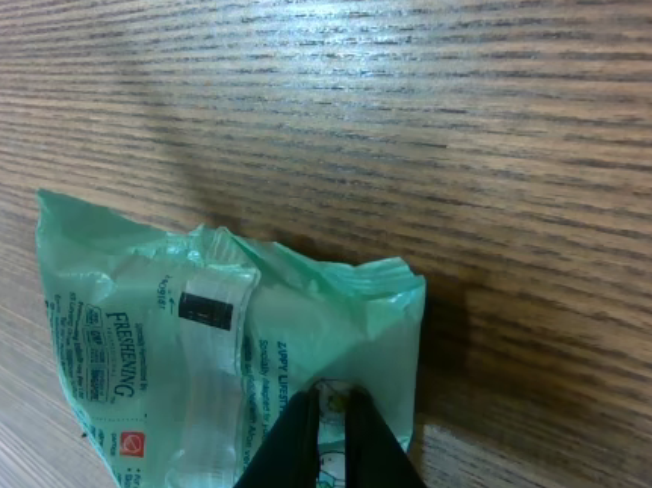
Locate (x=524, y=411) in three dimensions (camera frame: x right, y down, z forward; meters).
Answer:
(0.035, 0.029, 0.086)

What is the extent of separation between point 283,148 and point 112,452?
0.241 feet

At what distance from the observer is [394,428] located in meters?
0.092

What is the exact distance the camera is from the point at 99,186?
5.60 inches

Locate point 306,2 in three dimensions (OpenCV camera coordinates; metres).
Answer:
(-0.004, -0.044, 0.089)

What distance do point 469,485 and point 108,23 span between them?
135 millimetres

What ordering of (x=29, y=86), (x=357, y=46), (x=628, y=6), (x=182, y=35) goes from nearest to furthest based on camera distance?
(x=628, y=6)
(x=357, y=46)
(x=182, y=35)
(x=29, y=86)

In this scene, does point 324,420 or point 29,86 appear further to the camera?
point 29,86

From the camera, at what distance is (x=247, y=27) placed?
0.098 m

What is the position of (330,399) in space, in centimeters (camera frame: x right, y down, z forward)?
(0.1, 2.8, 9.0)

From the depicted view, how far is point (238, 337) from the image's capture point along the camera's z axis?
3.59 inches

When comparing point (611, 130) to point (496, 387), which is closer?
point (611, 130)

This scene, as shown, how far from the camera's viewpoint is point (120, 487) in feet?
0.345

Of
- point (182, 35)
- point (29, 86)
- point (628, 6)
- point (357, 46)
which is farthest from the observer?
point (29, 86)

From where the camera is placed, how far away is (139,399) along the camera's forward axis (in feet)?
0.334

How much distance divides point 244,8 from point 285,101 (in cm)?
2.1

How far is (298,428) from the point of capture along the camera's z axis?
2.99 inches

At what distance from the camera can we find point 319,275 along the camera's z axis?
94 millimetres

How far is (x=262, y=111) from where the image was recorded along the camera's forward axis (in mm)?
101

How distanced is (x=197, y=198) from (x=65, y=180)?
6.0 centimetres

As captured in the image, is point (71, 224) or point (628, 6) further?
point (71, 224)

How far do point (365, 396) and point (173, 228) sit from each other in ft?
0.226
